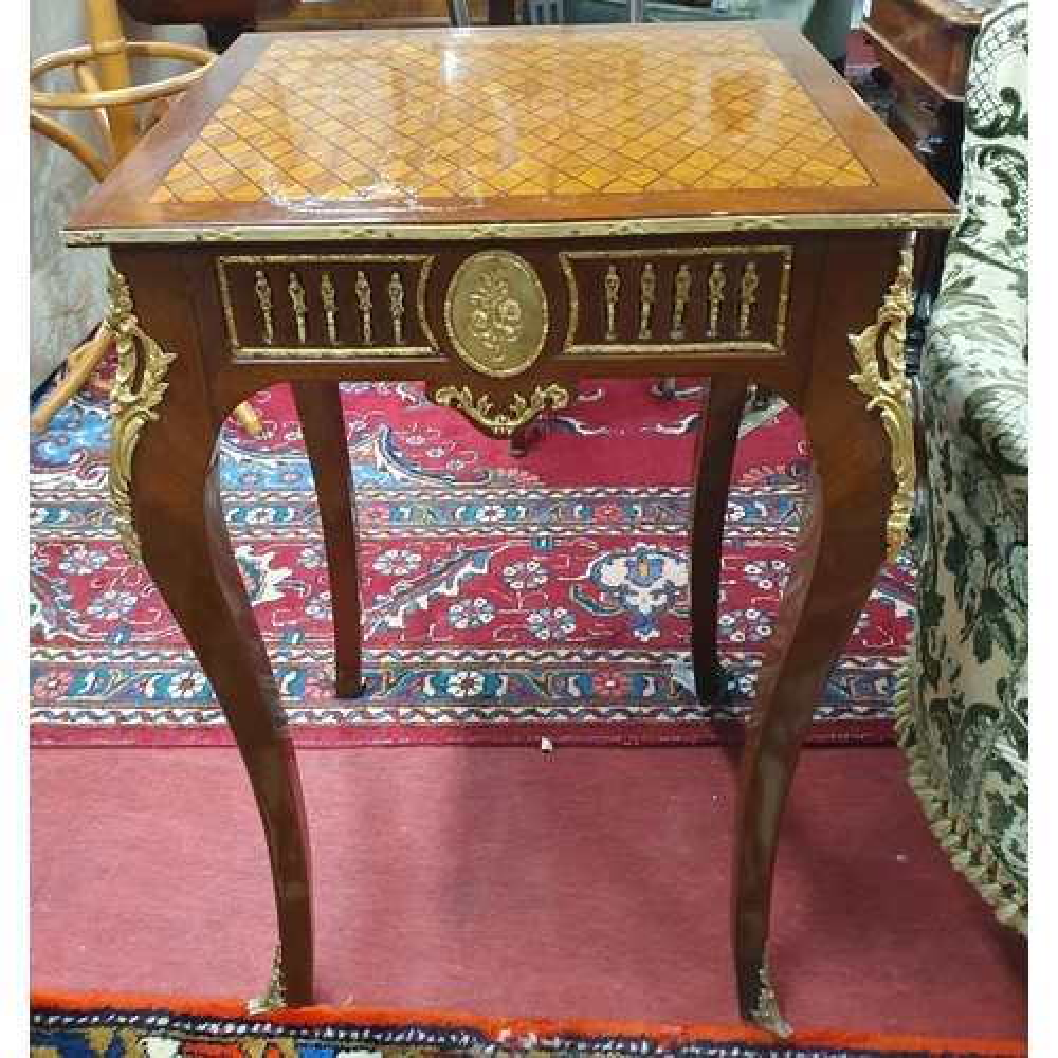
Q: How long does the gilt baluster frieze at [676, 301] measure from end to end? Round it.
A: 13 centimetres
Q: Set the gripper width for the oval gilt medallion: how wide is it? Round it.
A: 6 centimetres
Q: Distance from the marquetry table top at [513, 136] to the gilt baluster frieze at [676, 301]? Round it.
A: 18 centimetres
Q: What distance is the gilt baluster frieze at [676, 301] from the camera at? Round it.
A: 99 centimetres
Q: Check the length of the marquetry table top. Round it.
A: 53 centimetres
